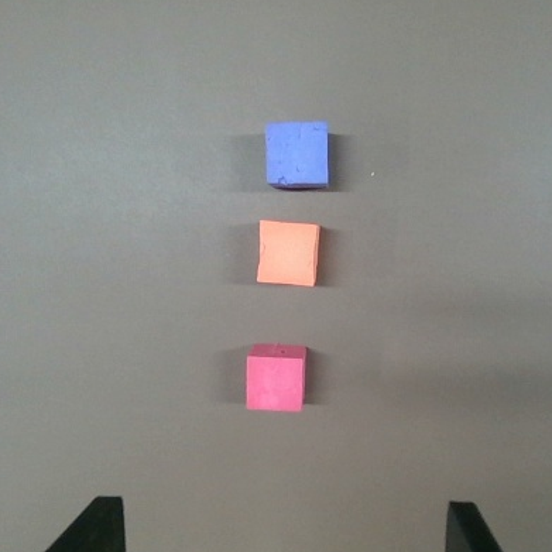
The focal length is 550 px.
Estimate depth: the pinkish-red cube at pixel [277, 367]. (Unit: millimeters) 581mm.
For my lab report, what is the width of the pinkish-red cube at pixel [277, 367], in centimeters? 6.0cm.
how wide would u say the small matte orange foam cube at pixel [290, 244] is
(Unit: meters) 0.059m.
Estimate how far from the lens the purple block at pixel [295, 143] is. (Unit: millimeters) 537mm.
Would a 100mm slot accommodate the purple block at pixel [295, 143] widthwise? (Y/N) Y.
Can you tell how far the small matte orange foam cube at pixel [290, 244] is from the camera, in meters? 0.558m.
